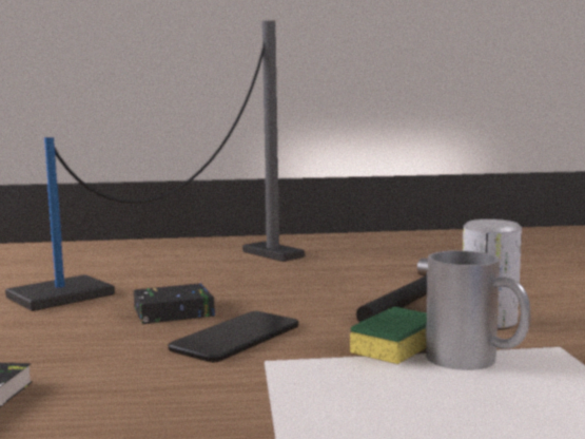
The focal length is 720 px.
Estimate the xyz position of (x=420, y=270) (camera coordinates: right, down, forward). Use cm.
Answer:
(19.5, 7.8, 109.3)

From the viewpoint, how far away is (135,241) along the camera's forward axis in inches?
55.47

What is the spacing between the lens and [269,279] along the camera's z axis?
3.591 ft

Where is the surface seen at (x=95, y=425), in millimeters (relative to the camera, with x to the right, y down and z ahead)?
(-166, 174, 606)

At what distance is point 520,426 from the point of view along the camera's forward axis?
590 mm

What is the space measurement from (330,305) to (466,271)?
28.5 centimetres

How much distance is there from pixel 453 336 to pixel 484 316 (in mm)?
36

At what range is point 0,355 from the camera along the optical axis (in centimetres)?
78.1

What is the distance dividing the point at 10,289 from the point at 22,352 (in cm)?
23.6

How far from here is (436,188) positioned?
1.465 meters

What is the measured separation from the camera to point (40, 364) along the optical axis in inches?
29.54

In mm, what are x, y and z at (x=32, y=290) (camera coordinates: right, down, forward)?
(-357, 98, 989)

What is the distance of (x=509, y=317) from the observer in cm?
83.4

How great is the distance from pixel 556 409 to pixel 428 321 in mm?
160

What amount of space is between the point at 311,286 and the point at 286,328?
0.703ft

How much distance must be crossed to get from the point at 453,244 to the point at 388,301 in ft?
1.599

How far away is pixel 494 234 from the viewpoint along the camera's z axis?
2.671 ft

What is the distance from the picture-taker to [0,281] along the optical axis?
1.106 m
